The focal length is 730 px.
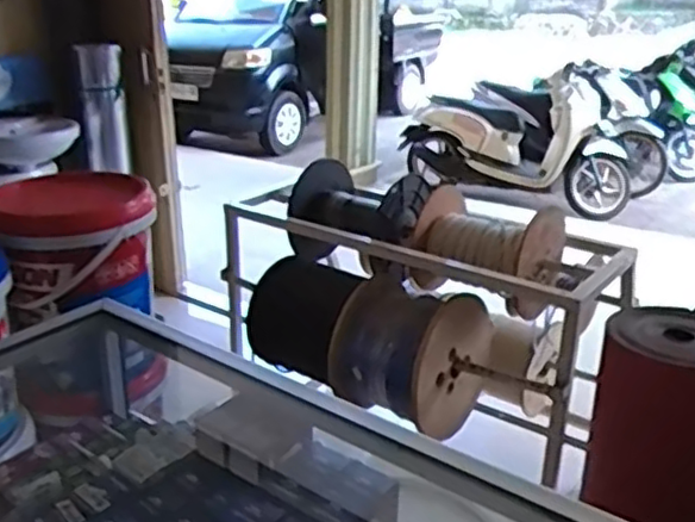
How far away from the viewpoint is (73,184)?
140.3cm

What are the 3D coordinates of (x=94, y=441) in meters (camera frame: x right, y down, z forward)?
(-0.326, 0.233, 0.918)

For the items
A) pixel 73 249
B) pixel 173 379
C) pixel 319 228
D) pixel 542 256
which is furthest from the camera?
pixel 319 228

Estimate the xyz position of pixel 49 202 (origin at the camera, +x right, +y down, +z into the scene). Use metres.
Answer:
(-0.571, -0.113, 1.355)

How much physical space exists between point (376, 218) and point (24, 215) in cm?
96.6

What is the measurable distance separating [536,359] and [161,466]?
1.779 metres

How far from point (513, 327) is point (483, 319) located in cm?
55.9

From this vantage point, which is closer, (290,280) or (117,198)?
(117,198)

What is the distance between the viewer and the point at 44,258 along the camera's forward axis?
1284mm

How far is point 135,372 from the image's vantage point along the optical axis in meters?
1.481

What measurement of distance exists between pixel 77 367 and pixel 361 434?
33.61 inches

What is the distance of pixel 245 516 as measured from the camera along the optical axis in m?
0.664

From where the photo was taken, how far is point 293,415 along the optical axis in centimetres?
72.6

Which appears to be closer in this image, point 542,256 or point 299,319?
point 542,256

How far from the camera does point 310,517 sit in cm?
66.6

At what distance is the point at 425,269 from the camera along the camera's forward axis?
192.4cm

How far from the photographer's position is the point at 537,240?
1761mm

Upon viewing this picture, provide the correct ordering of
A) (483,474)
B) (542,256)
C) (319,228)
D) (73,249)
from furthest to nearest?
(319,228)
(542,256)
(73,249)
(483,474)

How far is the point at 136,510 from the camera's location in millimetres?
694

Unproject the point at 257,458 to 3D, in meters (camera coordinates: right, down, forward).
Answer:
(-0.089, 0.194, 0.715)

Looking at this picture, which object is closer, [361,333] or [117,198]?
[117,198]

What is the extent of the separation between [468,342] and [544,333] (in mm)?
598

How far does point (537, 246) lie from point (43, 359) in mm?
1125
